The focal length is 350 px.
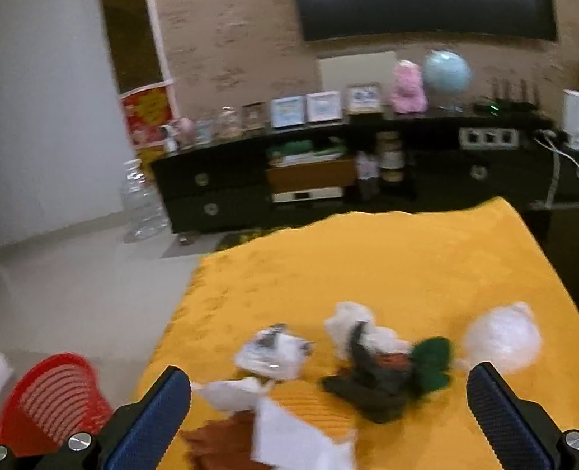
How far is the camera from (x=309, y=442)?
190 mm

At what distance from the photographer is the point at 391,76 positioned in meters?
1.459

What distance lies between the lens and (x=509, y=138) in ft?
3.501

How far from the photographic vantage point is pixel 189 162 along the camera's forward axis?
4.539ft

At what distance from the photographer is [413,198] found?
125.9cm

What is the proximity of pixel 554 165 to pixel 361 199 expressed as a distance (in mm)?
816

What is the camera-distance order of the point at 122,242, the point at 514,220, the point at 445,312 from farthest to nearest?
the point at 122,242, the point at 514,220, the point at 445,312

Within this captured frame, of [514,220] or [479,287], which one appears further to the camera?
[514,220]

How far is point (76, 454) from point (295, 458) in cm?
15.1

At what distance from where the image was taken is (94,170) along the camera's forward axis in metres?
2.011

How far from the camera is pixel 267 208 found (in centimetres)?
144.2

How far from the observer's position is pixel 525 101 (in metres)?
1.156

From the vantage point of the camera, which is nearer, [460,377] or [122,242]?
[460,377]

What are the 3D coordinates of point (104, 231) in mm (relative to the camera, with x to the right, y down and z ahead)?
(-1272, -58, 2138)

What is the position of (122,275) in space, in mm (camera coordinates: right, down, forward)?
(-799, 170, 1505)

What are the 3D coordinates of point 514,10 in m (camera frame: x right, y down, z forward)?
(0.959, -1.076, 1.071)

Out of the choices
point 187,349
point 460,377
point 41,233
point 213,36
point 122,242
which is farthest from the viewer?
point 41,233

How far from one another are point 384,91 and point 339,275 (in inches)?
39.25

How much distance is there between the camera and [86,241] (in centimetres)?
207.0

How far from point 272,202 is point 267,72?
2.223 feet

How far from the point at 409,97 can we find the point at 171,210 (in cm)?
109.9

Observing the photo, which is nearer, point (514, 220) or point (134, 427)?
point (134, 427)

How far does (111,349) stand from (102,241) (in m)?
1.165
